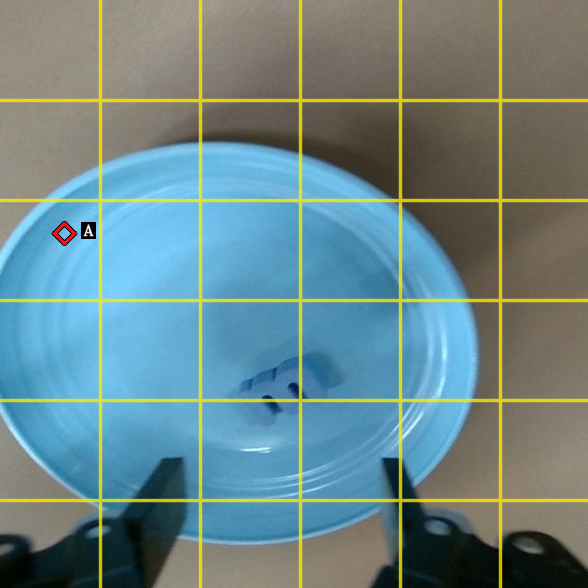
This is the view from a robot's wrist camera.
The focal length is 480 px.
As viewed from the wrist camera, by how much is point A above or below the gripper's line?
Roughly 8.5 cm up.
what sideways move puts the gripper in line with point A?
7.9 cm to the left or so.
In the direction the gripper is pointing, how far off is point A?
1.3 cm or so.
